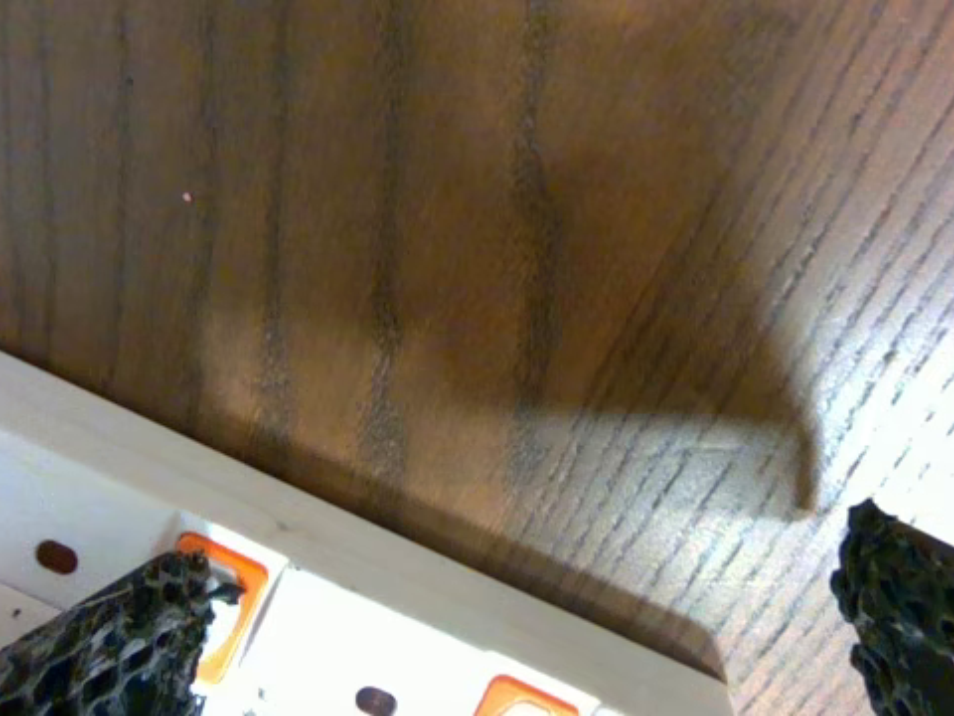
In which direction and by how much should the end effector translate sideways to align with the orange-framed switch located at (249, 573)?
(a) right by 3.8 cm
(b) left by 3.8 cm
(b)
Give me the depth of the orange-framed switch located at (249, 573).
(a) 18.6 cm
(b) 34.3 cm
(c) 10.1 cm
(c)
